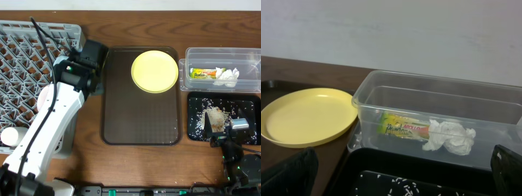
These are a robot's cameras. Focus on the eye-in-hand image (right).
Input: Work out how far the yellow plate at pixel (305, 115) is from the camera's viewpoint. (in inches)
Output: 14.9 in.
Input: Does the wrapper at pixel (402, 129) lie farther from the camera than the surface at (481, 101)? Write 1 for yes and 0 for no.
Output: 0
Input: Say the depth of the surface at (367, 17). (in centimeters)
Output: 55.2 cm.
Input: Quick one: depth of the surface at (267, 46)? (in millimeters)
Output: 654 mm.
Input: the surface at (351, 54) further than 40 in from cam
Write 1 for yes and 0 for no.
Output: 0
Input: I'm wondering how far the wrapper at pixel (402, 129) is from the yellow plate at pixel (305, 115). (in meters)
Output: 0.226 m.
